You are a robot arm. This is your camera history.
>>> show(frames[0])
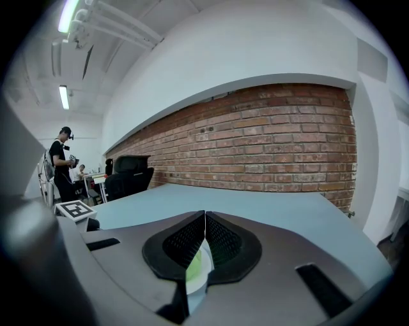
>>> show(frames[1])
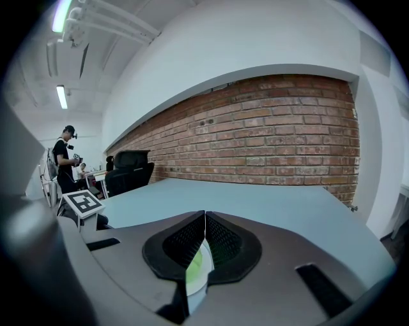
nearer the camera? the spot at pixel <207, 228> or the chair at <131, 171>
The spot at pixel <207, 228>.
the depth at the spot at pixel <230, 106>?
21.7 inches, roughly.
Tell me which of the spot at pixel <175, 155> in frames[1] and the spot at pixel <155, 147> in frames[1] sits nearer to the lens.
The nearer one is the spot at pixel <175, 155> in frames[1].
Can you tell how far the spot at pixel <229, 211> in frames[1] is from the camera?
Close to 13.2 inches.
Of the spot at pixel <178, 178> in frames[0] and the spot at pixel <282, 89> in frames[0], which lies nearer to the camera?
Should be the spot at pixel <282, 89> in frames[0].
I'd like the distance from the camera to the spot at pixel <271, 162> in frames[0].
Roughly 19.4 inches.
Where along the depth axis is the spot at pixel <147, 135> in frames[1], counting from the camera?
I'd say 40.4 inches.
